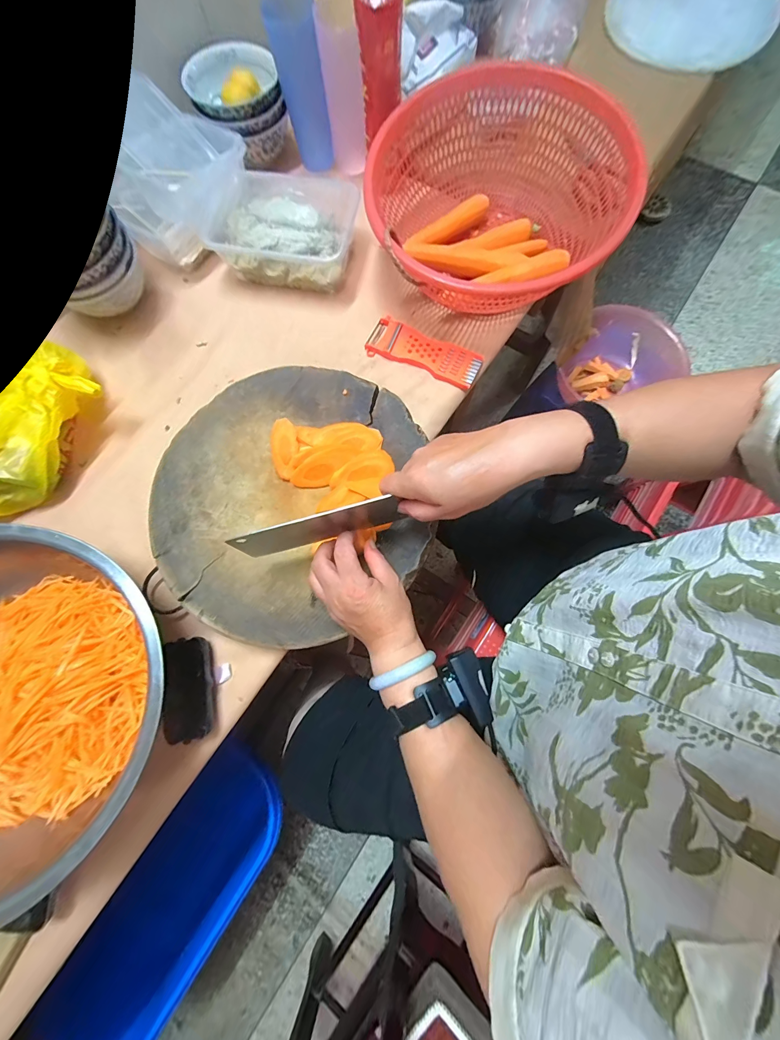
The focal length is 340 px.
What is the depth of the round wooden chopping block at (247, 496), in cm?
43.5
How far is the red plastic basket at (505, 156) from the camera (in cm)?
47.9
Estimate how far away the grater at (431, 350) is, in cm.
50.6
